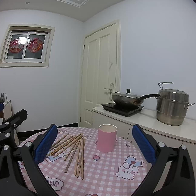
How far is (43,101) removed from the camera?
1468 mm

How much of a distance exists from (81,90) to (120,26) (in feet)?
4.596

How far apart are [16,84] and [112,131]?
162.0cm

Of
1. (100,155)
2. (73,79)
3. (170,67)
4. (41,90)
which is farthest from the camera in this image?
(73,79)

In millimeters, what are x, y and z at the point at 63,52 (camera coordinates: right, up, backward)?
(-657, 888, -1569)

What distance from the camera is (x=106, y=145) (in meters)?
0.353

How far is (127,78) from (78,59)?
1.174 m

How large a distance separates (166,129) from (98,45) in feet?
5.075

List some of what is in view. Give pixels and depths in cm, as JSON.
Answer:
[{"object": "pink cylindrical holder", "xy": [107, 138], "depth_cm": 34.7}]

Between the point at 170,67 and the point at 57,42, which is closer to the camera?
the point at 170,67

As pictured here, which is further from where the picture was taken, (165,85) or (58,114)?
(58,114)

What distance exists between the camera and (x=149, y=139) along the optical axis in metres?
0.074

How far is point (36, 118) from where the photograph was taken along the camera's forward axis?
1407 millimetres

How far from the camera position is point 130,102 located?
0.721 metres

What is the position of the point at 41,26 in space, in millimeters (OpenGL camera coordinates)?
(-1042, 1352, -1116)

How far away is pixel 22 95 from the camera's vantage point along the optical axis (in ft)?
3.927

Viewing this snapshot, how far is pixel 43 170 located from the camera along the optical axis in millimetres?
203

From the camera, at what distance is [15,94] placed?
1103mm
